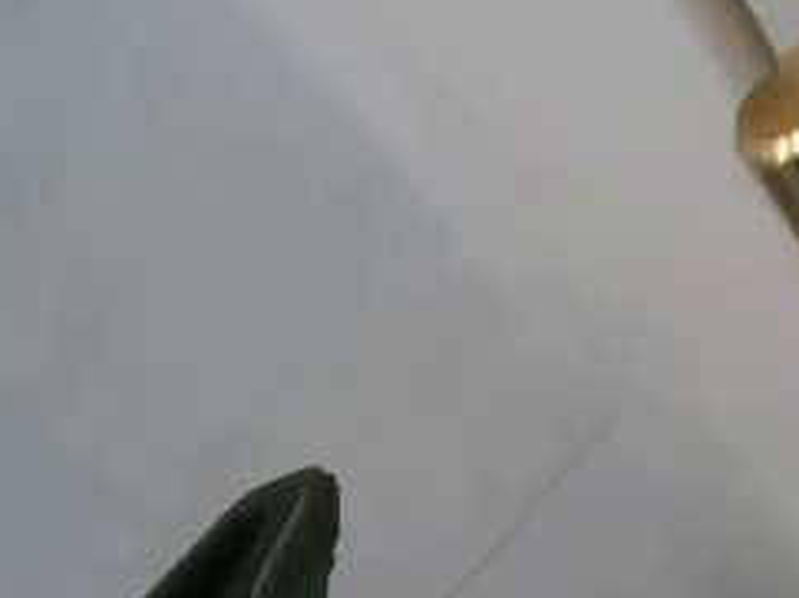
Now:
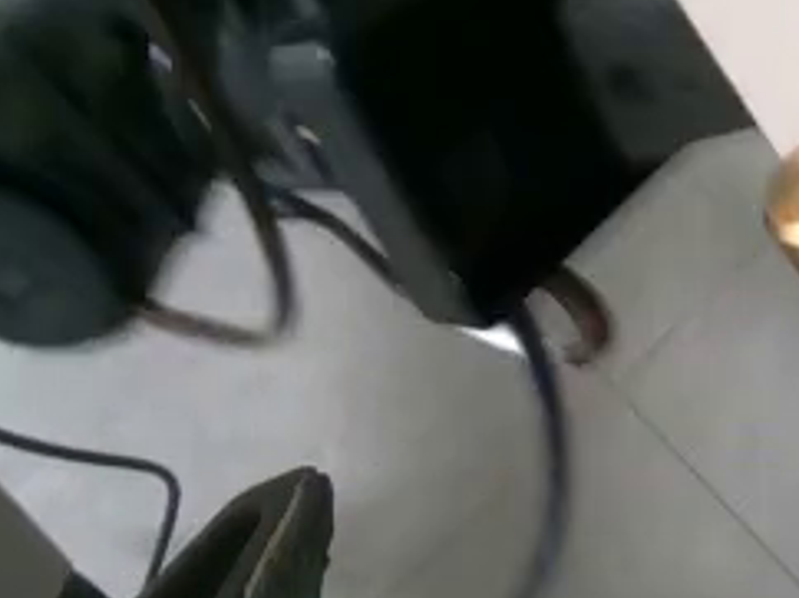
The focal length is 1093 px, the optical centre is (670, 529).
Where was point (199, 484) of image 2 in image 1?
out of view
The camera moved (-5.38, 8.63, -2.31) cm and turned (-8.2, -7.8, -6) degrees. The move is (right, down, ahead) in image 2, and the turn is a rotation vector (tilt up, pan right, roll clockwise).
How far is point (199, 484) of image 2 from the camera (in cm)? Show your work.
Match in image 1: out of view, so can't triangulate
Depth ≈ 77.7 cm
